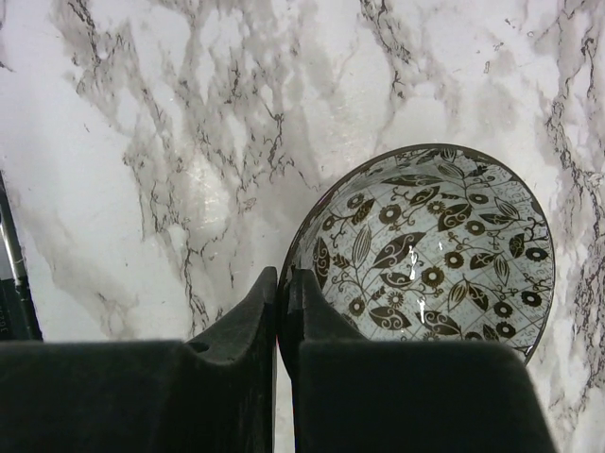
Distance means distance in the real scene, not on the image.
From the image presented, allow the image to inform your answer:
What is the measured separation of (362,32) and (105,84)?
0.464 feet

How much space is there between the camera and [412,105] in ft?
0.645

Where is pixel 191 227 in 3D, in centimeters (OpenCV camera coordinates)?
(-6.1, 0.0, 20.2)

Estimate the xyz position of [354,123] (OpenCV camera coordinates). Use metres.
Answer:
(0.027, -0.056, 0.198)

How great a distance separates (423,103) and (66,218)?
0.204 meters

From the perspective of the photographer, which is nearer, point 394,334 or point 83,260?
point 394,334

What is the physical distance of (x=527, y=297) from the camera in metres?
0.166

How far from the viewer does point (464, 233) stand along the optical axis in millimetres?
177

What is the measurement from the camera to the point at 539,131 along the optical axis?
0.641ft

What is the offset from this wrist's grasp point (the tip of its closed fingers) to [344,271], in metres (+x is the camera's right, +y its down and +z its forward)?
(0.025, 0.002, 0.022)

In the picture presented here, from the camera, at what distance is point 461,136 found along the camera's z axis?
19.6cm

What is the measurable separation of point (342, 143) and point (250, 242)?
0.237 ft

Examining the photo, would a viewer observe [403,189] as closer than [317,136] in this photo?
Yes

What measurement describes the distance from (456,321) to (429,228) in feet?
0.152

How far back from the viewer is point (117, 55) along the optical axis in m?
0.200

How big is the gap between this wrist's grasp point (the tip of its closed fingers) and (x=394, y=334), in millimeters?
66

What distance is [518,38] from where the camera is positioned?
0.194 m

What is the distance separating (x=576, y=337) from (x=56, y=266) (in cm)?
28.8

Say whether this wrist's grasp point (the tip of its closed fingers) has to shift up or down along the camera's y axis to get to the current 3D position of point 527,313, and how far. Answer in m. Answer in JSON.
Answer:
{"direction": "down", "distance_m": 0.020}

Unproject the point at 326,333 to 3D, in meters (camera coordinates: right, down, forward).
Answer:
(0.005, 0.023, 0.081)

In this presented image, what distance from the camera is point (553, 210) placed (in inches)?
7.74

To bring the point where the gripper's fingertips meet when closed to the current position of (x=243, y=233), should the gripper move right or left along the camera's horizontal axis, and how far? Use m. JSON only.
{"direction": "left", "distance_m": 0.026}

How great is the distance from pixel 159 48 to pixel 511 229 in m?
0.202

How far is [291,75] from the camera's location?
0.648ft
